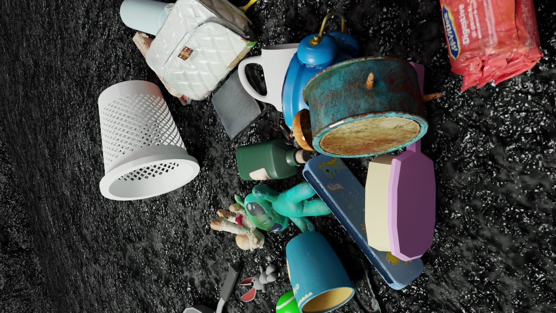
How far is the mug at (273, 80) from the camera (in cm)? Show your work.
Edges: (279, 44), (279, 111)
Physical span ≈ 9.7 cm
Span in the image = 111 - 44 = 67 px
Focal length ≈ 400 px
Depth = focal length × physical span / span in the image = 400 × 9.7 / 67 = 57.9 cm
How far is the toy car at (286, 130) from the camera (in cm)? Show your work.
Edges: (278, 111), (298, 148)
Physical span ≈ 6.4 cm
Span in the image = √((298 - 278)² + (148 - 111)²) = 42 px
Depth = focal length × physical span / span in the image = 400 × 6.4 / 42 = 61.0 cm
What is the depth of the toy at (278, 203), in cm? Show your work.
Edges: (246, 211), (328, 207)
Physical span ≈ 13.3 cm
Span in the image = √((328 - 246)² + (211 - 207)²) = 82 px
Depth = focal length × physical span / span in the image = 400 × 13.3 / 82 = 64.9 cm
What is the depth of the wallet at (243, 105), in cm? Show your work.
Edges: (229, 75), (253, 122)
Physical span ≈ 9.3 cm
Span in the image = √((253 - 229)² + (122 - 75)²) = 53 px
Depth = focal length × physical span / span in the image = 400 × 9.3 / 53 = 70.2 cm
